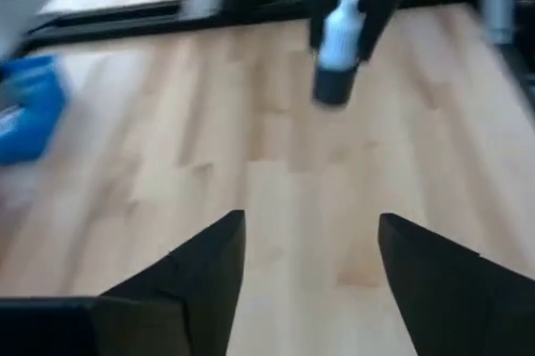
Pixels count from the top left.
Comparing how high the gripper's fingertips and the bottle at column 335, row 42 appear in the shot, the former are lower.
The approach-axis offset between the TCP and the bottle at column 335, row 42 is 4.1 cm.
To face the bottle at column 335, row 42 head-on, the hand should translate 1.0 cm to the right and 5.4 cm up.
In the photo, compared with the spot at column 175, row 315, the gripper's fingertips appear higher.
